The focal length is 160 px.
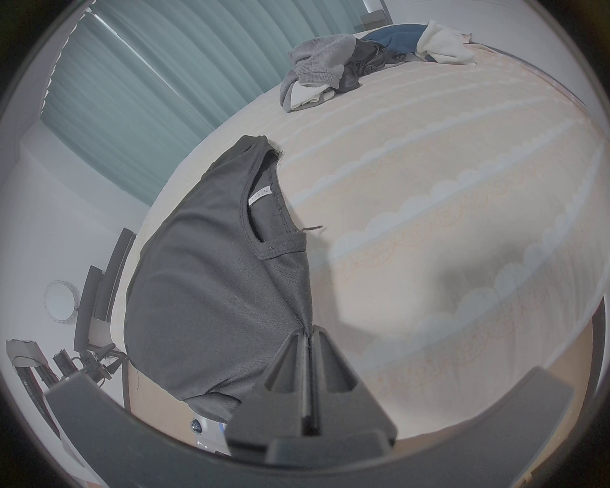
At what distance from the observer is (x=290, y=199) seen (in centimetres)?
17.6

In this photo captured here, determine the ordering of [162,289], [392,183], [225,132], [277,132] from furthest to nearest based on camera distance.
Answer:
[225,132] → [277,132] → [162,289] → [392,183]

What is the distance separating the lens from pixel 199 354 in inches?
4.95

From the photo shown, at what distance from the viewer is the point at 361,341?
3.44 inches

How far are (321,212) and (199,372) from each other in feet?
0.630

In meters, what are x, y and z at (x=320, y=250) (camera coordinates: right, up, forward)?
(0.013, -0.005, 0.130)

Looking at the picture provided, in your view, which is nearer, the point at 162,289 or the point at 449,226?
the point at 449,226

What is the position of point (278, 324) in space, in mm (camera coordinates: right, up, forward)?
(-18, -57, 109)

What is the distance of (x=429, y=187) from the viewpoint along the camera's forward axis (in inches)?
4.14

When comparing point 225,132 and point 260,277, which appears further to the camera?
point 225,132

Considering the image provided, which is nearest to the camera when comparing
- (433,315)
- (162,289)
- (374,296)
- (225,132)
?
(433,315)

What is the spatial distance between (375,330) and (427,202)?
0.315 feet

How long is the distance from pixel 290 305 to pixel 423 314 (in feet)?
0.278

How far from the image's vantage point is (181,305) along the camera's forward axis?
171 mm

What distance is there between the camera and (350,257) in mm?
116

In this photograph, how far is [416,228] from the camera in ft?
0.324

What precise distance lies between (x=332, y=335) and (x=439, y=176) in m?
0.146

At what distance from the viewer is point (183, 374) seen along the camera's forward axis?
11.9 centimetres

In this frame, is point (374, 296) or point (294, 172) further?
point (294, 172)

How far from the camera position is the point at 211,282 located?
0.161 metres

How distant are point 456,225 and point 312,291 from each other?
0.358 feet

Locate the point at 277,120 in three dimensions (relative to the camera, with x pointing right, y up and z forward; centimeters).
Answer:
(-6.4, 29.8, 33.7)

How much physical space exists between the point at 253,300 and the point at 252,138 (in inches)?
11.85
